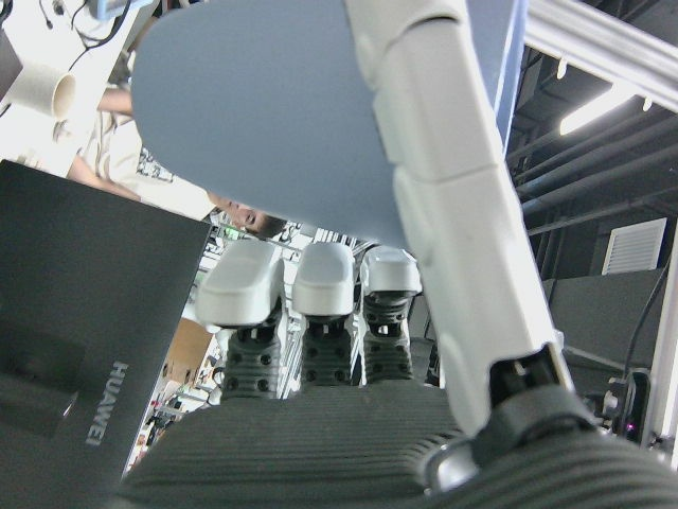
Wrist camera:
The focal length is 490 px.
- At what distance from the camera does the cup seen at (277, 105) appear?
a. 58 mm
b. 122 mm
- b. 122 mm
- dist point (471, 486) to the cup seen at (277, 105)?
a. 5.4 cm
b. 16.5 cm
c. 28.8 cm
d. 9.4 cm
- d. 9.4 cm
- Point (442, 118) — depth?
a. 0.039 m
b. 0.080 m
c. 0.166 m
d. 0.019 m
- b. 0.080 m
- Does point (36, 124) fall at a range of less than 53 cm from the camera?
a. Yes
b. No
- b. No
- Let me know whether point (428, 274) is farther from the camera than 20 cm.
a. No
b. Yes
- a. No
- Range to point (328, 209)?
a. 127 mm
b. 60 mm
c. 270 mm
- a. 127 mm
